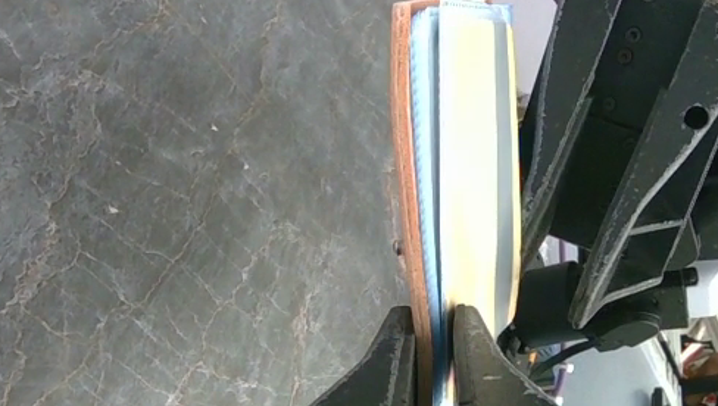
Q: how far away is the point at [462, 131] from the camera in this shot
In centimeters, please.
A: ~13.8 cm
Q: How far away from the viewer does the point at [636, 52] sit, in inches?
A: ~8.9 in
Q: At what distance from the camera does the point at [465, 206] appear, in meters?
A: ~0.140 m
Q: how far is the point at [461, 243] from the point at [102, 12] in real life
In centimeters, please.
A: ~21.3 cm
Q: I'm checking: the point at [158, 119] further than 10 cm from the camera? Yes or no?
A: yes
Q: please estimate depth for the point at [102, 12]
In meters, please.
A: ~0.284 m
